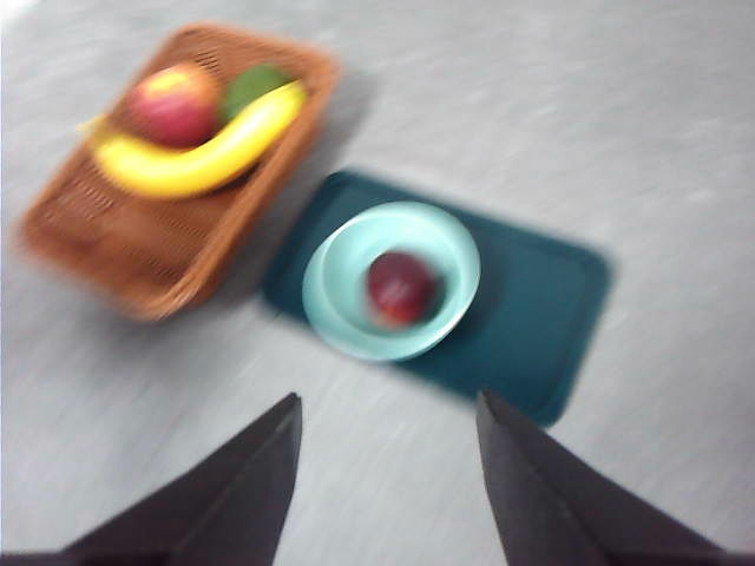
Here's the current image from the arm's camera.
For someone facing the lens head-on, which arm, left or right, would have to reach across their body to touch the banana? left
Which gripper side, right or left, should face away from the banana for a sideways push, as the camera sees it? right
